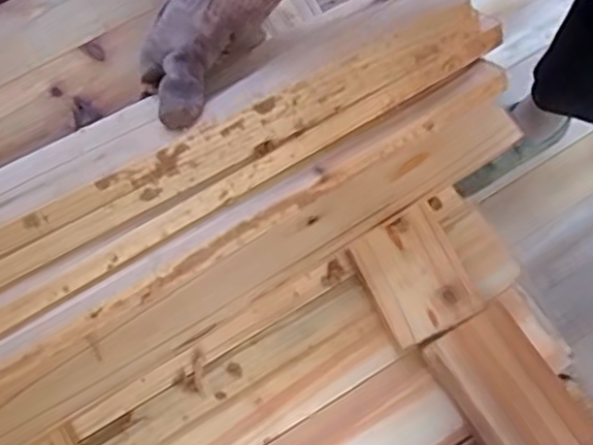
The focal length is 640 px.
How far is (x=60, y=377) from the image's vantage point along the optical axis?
1.392 ft

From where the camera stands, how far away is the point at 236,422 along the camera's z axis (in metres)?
0.46

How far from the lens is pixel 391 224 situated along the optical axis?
1.596 feet

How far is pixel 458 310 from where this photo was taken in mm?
475

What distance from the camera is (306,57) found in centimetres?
44.0

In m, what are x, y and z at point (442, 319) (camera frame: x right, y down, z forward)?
(0.107, 0.071, 0.472)

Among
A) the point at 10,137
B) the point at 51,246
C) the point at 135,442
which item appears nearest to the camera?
the point at 51,246

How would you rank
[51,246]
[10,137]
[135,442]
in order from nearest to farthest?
1. [51,246]
2. [135,442]
3. [10,137]

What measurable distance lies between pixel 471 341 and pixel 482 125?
162 millimetres

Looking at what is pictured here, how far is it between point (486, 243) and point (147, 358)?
0.904 ft

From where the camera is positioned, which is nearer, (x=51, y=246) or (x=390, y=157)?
(x=51, y=246)

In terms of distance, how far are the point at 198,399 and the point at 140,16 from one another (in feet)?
1.07

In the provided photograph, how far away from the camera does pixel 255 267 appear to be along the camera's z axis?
45.6cm

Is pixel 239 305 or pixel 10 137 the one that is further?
pixel 10 137

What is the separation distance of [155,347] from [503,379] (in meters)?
0.25

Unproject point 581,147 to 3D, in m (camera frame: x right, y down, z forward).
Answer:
(0.407, -0.107, 0.941)

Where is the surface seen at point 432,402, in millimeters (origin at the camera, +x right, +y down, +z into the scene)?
(100, 132, 472)

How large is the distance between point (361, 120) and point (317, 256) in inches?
3.99

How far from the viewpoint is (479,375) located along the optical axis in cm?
46.1

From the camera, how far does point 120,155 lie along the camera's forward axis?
411 mm

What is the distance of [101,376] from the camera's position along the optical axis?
16.68 inches

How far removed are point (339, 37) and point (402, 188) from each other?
0.387 ft

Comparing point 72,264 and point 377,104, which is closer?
point 72,264
